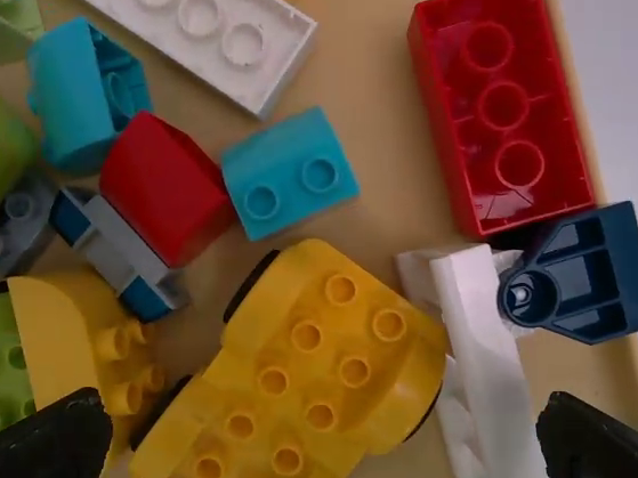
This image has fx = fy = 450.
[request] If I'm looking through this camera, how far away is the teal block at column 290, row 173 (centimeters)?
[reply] The camera is 11.7 centimeters from the teal block at column 290, row 173.
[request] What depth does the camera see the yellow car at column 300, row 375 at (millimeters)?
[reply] Estimated at 125 millimeters.
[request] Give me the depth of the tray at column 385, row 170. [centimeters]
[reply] It's about 14.4 centimeters away.
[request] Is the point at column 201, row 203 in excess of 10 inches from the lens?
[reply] no
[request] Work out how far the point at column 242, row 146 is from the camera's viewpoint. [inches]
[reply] That's 5.0 inches.
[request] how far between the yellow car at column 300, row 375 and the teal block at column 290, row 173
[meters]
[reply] Around 0.056 meters, point to point.
